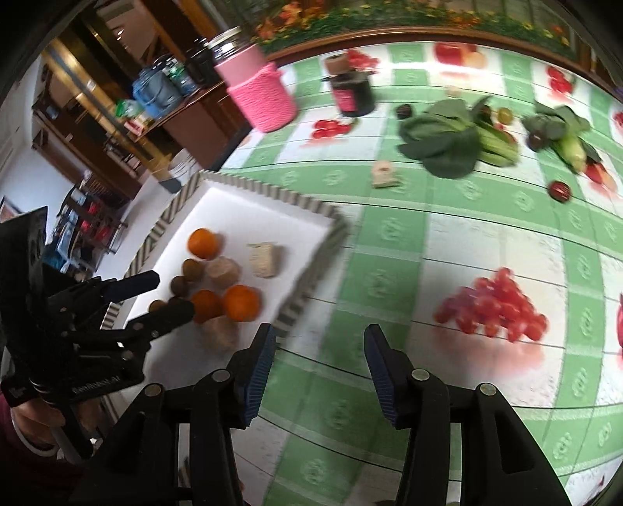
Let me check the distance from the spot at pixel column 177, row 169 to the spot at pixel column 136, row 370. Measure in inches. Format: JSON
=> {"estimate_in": 74.2}
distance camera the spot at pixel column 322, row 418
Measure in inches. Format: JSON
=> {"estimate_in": 5.8}
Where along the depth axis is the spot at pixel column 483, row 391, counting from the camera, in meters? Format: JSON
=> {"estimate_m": 0.061}
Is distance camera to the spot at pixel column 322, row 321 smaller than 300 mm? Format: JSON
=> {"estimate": true}
